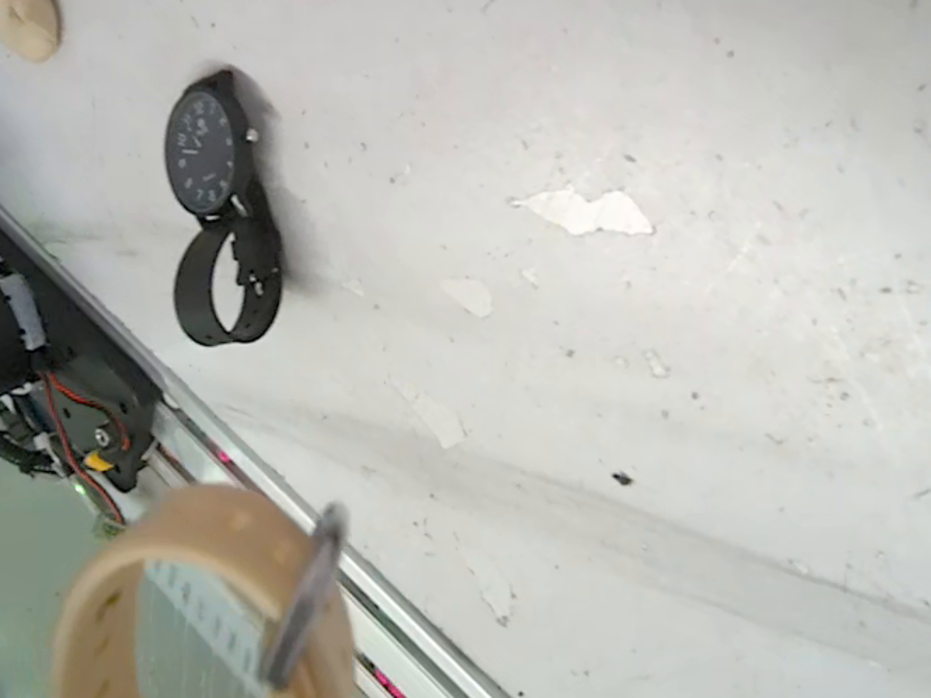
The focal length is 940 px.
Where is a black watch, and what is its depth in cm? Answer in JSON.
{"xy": [206, 132], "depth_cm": 31.4}
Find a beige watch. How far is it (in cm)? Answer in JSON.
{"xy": [216, 529], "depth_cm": 9.6}
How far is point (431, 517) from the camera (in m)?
0.322
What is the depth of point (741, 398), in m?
0.229
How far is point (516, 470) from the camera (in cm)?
28.7
